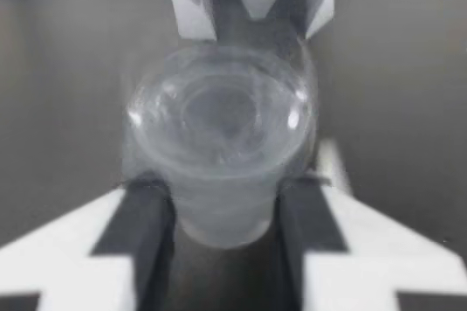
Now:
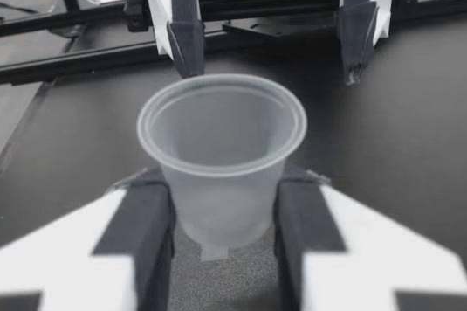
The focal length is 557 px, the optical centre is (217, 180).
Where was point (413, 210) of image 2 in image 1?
[367, 105]
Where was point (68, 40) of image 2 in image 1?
out of view
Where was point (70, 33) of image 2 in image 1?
out of view
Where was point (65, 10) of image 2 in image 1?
out of view
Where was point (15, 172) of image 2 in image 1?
out of view
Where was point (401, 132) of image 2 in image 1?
[358, 23]
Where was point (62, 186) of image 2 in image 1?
out of view
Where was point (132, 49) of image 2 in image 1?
out of view
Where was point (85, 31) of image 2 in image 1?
out of view
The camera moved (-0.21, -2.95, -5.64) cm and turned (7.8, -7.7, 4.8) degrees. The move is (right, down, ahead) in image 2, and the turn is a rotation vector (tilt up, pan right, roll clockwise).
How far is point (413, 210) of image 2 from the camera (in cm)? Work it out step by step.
In image 1: (367, 105)
Lens distortion: small
Without the rotation = (367, 105) rotated by (-7.8, 7.7, -4.8) degrees = (445, 164)
Shift in y = 164 − 210 = -46 px
Pixels from centre = 164 − 180 = -16 px
Depth = (focal length × move down − pixels from centre × move ahead) ÷ shift = (557 × (-2.95) − (-16) × (-5.64)) ÷ (-46) = (-1643.15 − 90.24) ÷ (-46) = -1733.39 ÷ (-46) = 37.7 cm
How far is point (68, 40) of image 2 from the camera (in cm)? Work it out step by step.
In image 1: out of view, so can't triangulate
Depth by eye ≈ 81.1 cm
